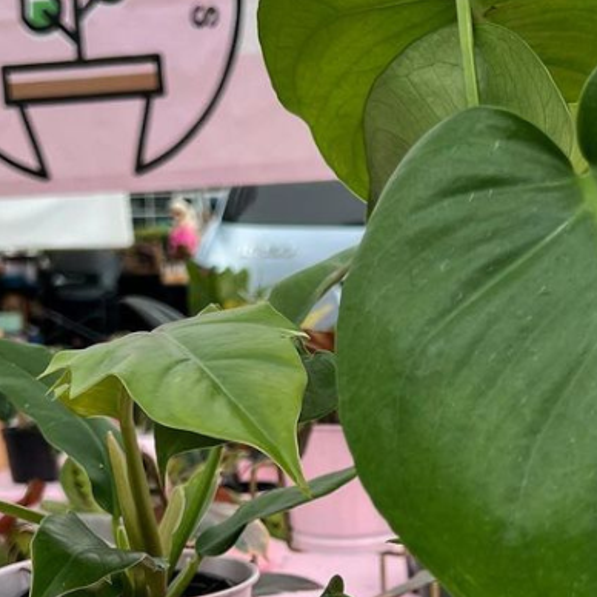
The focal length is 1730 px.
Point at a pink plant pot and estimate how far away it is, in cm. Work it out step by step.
Location: (339, 506)
Edge pixels: (319, 423), (348, 553)
Size in the image = sqrt((348 - 319)^2 + (553 - 423)^2) = 133 px
Actual size ≈ 15.6 cm
Depth = focal length * actual size / size in the image = 1730 * 15.6 / 133 = 202.9 cm
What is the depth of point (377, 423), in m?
1.076
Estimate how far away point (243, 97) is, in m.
2.627
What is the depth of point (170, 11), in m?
2.631
